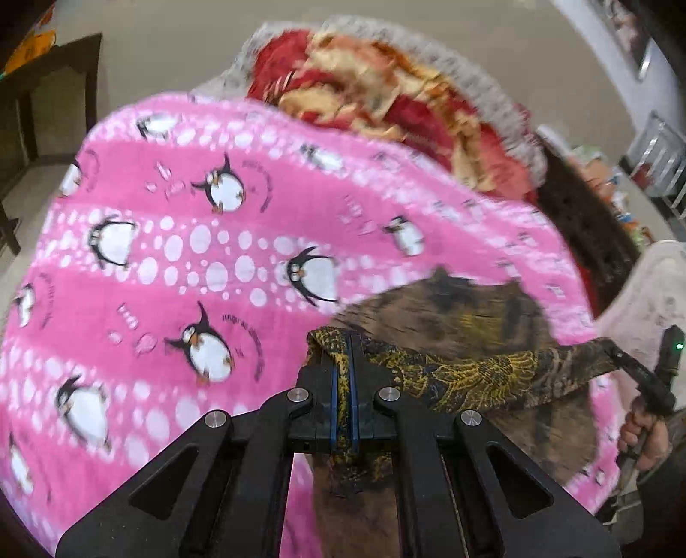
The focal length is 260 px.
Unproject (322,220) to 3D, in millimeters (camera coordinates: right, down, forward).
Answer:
(-15, -54, 232)

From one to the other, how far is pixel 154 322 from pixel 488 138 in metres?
1.075

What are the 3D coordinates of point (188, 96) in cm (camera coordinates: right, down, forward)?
(-22.1, -26.9, 26.8)

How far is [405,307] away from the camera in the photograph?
0.793ft

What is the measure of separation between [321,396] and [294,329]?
0.123 meters

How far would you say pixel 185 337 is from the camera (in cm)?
16.1

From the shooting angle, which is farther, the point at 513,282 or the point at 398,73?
the point at 398,73

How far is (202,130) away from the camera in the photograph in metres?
0.205

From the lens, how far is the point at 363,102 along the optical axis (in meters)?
0.524

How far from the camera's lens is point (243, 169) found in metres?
0.210

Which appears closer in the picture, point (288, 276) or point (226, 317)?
point (226, 317)

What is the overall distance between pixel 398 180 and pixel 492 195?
0.633 meters

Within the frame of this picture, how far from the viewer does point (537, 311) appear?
0.992 feet

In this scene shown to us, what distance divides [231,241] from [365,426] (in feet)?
0.581

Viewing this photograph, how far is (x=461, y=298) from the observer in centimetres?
25.9

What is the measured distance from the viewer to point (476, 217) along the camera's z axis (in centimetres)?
39.1

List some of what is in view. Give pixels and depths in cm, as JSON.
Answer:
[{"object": "pink penguin-print fleece blanket", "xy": [193, 266], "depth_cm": 18.3}, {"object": "brown-and-gold patterned fabric garment", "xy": [471, 373], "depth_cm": 14.8}]

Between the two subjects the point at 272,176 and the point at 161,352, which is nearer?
the point at 161,352
